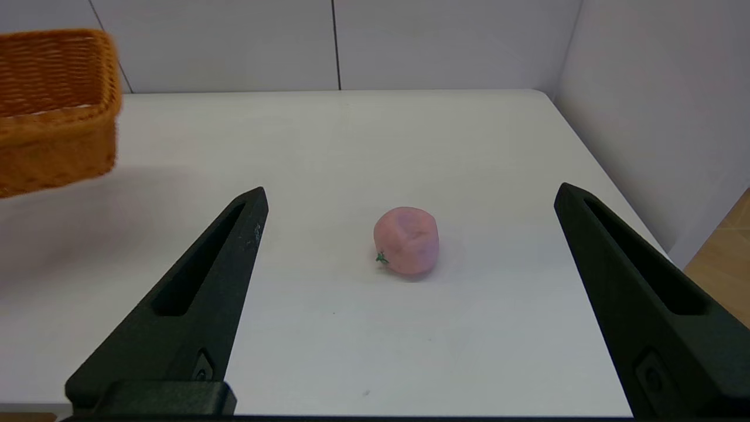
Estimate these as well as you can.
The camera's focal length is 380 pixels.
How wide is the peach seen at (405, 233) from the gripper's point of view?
6.4cm
